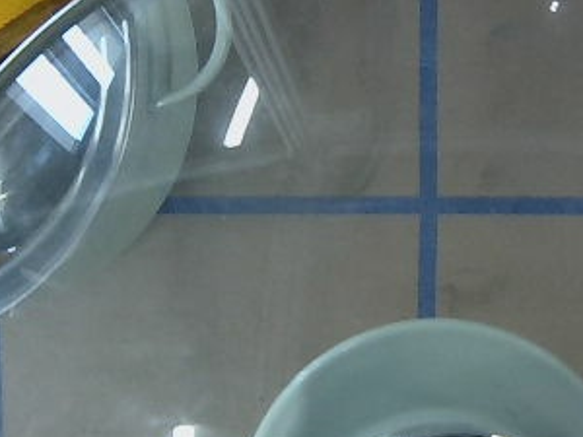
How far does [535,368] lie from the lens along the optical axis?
0.161m

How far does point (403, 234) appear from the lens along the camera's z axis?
461mm

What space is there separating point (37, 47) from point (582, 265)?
34.4 centimetres

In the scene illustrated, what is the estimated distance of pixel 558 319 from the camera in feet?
1.567

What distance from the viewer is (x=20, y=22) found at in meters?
0.428

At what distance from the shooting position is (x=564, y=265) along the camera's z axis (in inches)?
18.68

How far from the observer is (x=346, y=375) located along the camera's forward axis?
0.163m

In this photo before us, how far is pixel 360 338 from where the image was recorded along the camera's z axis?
0.549ft

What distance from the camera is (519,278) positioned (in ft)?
1.550

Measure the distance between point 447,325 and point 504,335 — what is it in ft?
0.035

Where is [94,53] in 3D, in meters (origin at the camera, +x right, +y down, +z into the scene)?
(-0.048, -0.040, 0.222)

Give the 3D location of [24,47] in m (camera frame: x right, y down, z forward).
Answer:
(-0.062, -0.040, 0.214)

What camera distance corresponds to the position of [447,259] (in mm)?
472

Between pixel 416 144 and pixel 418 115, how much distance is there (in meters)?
0.021

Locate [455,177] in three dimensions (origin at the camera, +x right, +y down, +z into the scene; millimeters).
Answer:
(80, -20, 433)
